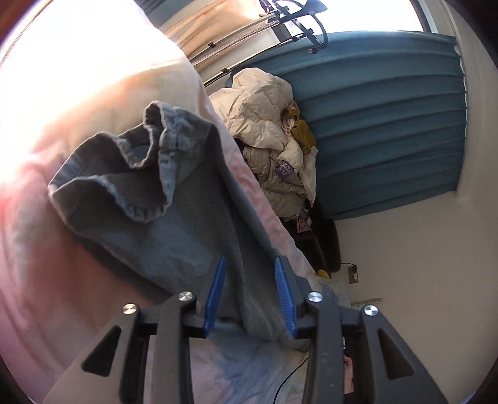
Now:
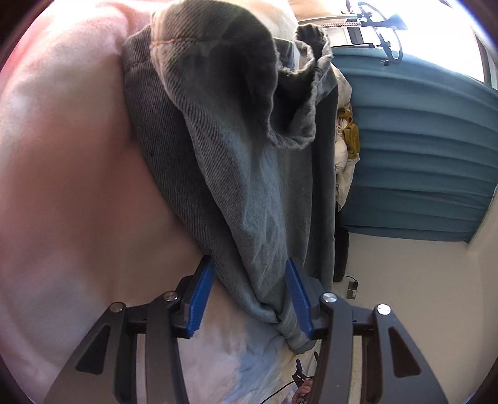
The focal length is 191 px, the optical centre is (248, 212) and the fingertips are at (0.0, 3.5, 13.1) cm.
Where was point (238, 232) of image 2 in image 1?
[148, 277]
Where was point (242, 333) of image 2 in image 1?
[210, 345]
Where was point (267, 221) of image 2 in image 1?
[173, 262]
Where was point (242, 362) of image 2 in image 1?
[224, 369]
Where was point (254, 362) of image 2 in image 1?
[241, 369]
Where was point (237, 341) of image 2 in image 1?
[207, 351]
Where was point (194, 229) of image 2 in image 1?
[129, 279]
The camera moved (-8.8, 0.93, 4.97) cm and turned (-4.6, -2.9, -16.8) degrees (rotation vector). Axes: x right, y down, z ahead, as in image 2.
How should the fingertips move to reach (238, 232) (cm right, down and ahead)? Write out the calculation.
Same point in image 1: (148, 277)
Lens distortion: too large to triangulate
Estimated depth ≈ 11.7 cm
Right of the camera = (x - centre x) * depth / focal length = (238 - 248) * 11.7 / 191 = -0.6 cm
Down from the camera = (y - centre y) * depth / focal length = (232 - 212) * 11.7 / 191 = 1.2 cm
From the fingertips = (right, down, depth) - fingertips = (-0.6, 1.2, 11.7) - (0.0, 3.5, 13.1) = (-0.6, -2.3, -1.4) cm
Between the fingers? no
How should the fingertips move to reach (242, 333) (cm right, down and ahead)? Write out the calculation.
Same point in image 1: (210, 345)
Lens distortion: too large to triangulate
Estimated depth ≈ 19.7 cm
Right of the camera ≈ -0.7 cm
Down from the camera ≈ 14.7 cm
From the fingertips = (right, down, depth) - fingertips = (-0.7, 14.7, 19.7) - (0.0, 3.5, 13.1) = (-0.7, 11.2, 6.6) cm
Between the fingers? no
